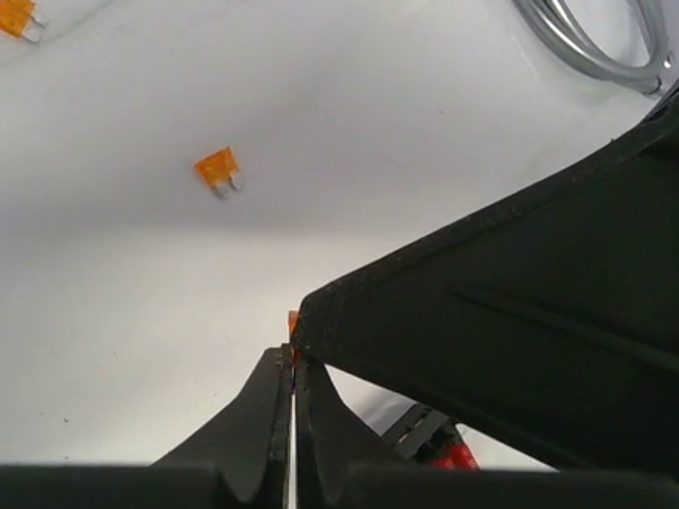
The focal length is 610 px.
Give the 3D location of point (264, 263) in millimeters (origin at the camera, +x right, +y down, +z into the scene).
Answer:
(-34, 4, 271)

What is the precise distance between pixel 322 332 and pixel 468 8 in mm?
378

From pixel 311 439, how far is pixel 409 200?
0.267 meters

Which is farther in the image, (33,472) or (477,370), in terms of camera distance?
(477,370)

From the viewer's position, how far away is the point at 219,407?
0.237 m

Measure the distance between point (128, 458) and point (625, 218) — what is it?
0.179 m

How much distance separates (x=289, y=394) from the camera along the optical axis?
0.356 ft

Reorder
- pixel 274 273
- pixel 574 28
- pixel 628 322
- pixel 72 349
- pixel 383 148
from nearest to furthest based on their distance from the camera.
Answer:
1. pixel 628 322
2. pixel 72 349
3. pixel 274 273
4. pixel 383 148
5. pixel 574 28

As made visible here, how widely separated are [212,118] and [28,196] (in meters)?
0.092

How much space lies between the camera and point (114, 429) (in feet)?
0.687

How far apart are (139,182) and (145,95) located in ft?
0.134

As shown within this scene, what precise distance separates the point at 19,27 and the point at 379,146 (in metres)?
0.186

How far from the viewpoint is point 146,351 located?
22.6cm

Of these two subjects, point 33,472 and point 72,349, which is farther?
point 72,349

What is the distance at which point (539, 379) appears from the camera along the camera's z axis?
0.375 feet

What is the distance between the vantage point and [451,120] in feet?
1.279

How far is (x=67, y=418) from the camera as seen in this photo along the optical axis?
20.1 cm

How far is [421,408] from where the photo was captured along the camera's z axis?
291 mm

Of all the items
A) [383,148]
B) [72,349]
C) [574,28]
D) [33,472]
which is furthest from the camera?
[574,28]

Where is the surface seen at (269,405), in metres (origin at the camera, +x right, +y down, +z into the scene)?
(-0.012, 0.026, 0.101)

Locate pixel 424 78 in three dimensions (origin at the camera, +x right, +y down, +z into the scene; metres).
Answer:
(0.052, -0.109, 0.386)

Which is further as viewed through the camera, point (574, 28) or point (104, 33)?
point (574, 28)

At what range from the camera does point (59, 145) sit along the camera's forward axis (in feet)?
0.746
